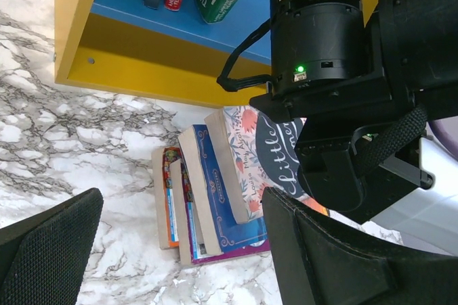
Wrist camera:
Relative to my gripper, is the blue cover at column 242, row 235 on the left or the right?
Answer: right
Is the gripper going to be short of the blue cover at column 242, row 235 even after moving 10 cm in the direction it points? Write 1 for yes and 0 for no.
Answer: 0
